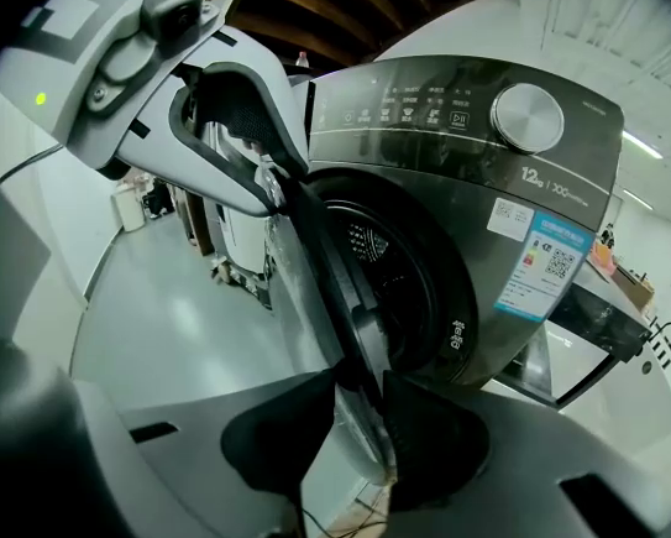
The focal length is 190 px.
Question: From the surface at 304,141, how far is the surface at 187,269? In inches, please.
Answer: 79.0 inches

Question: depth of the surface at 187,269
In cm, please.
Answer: 156.5 centimeters

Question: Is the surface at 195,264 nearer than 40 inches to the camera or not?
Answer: no

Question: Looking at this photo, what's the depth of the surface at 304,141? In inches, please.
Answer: 4.7 inches

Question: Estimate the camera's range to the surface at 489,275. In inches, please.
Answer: 6.4 inches

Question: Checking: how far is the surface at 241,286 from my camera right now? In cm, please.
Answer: 127.9 centimeters

